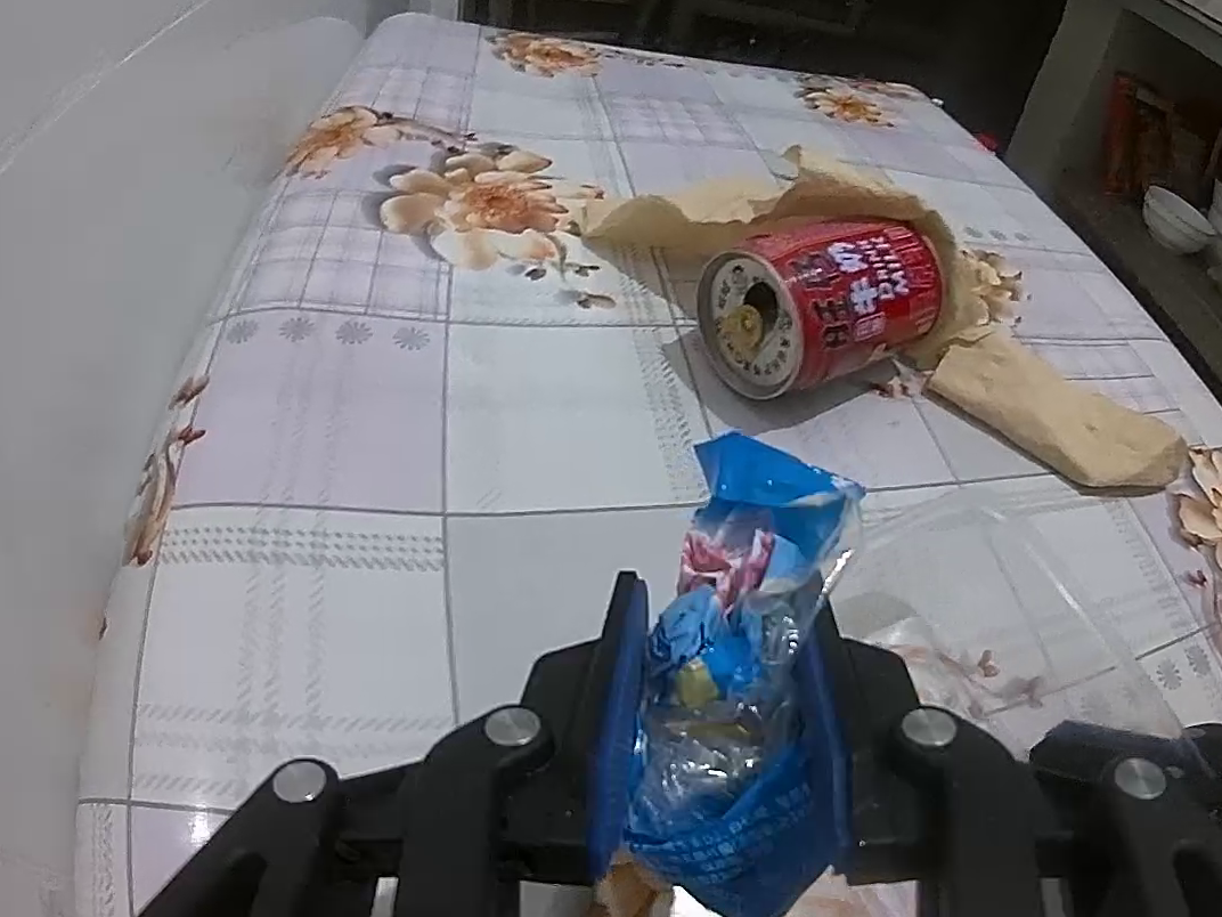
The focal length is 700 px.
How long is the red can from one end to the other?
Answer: 4.1 inches
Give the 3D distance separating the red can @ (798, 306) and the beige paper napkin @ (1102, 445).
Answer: 6.6 inches
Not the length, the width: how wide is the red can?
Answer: 2.3 inches
